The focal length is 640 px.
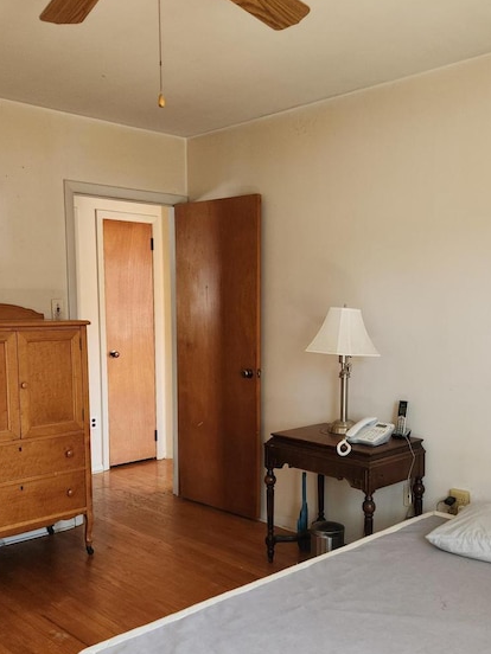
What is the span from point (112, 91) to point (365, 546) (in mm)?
2635

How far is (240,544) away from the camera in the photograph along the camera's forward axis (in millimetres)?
3696

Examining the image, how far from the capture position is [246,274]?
13.2 ft

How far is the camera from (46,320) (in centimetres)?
365

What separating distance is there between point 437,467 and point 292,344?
1171mm

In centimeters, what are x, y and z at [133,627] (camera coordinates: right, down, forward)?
(-49, 132, 274)

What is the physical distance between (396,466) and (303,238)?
1467mm

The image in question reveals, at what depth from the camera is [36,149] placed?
384 cm

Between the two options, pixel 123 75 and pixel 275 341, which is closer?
pixel 123 75

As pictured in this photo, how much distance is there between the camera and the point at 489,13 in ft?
8.26

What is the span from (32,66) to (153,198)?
4.50ft

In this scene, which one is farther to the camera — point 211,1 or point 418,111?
point 418,111

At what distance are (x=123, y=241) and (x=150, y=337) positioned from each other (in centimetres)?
88

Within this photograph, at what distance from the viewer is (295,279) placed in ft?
12.6

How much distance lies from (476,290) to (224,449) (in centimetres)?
201

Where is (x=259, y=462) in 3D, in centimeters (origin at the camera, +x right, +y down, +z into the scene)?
(9, 87, 402)

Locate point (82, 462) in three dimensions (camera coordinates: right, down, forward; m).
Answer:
(-0.92, 0.77, 3.60)

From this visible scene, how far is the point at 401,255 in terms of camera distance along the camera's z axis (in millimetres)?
3275

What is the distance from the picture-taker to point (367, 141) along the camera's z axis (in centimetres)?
343

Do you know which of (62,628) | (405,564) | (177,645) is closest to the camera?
(177,645)

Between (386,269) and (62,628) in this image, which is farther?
(386,269)

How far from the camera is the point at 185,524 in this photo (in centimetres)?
407

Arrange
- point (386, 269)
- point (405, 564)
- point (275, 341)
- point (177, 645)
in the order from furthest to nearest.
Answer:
point (275, 341) → point (386, 269) → point (405, 564) → point (177, 645)
